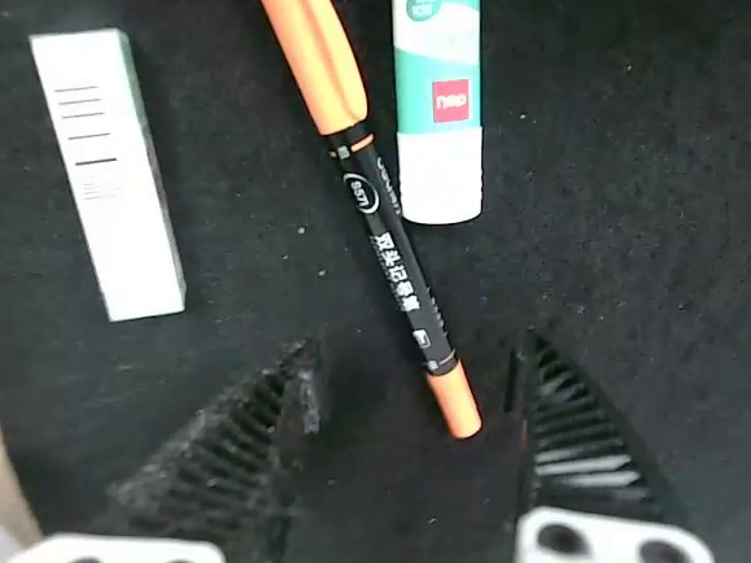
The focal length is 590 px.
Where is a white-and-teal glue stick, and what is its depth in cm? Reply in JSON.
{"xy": [437, 116], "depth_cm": 13.9}
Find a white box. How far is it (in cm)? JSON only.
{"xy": [107, 174], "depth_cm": 12.7}
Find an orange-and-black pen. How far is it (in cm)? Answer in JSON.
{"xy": [387, 247], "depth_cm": 15.2}
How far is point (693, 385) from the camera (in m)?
0.214
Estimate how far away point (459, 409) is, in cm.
17.3
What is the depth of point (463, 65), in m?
0.136
